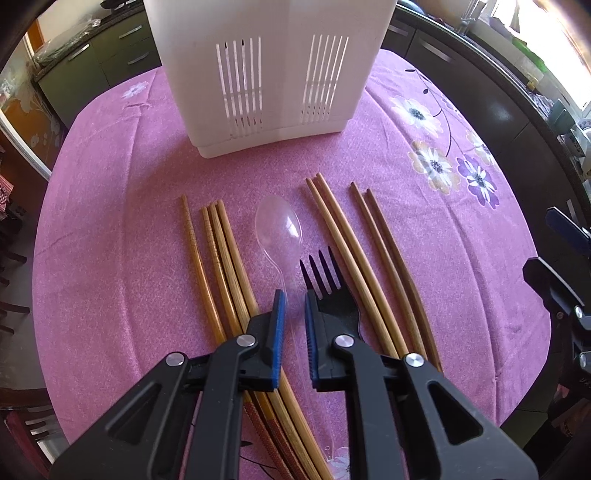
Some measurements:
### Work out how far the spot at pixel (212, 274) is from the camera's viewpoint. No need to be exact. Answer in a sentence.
The depth of the spot at pixel (212, 274) is 13 cm.

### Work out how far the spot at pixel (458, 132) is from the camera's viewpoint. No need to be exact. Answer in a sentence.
The depth of the spot at pixel (458, 132) is 21 cm.

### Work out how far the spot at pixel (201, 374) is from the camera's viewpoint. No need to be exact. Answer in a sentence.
The depth of the spot at pixel (201, 374) is 7 cm.

